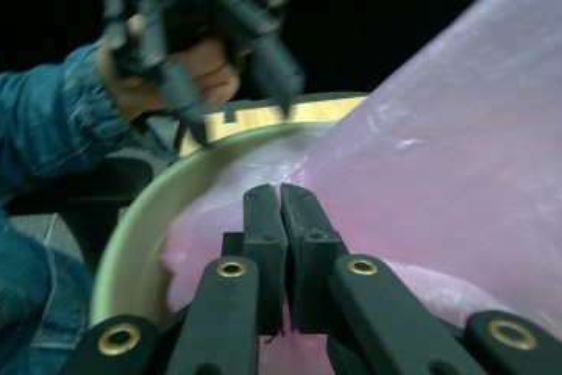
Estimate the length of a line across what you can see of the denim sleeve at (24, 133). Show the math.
Physical size ≈ 12.2 cm
Edges: (18, 73), (31, 186)
Size in pixels = √((31 − 18)² + (186 − 73)²) = 114 px
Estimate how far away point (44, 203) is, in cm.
42.6
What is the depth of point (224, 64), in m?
0.245
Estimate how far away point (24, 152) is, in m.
0.338
